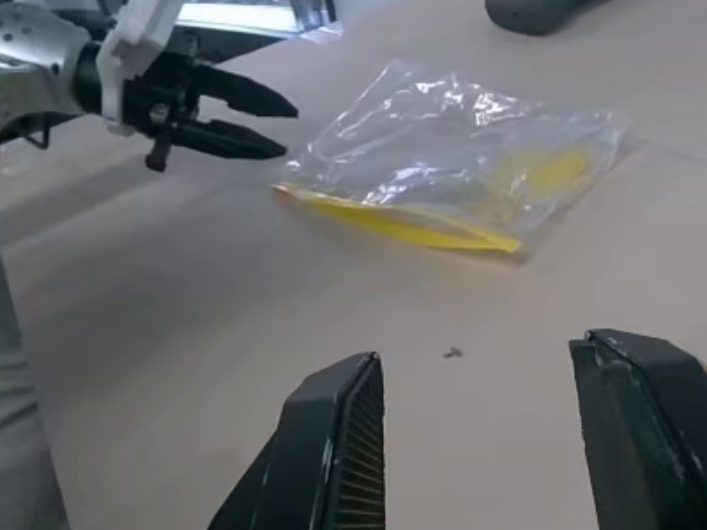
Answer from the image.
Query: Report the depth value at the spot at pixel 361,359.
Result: The depth is 0.092 metres.
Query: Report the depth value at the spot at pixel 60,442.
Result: The depth is 0.345 metres.
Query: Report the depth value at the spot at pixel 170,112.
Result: The depth is 0.479 metres.
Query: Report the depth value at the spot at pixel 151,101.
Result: The depth is 0.474 metres.
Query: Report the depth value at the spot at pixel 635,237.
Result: The depth is 0.362 metres.
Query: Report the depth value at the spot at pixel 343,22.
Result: The depth is 0.819 metres.
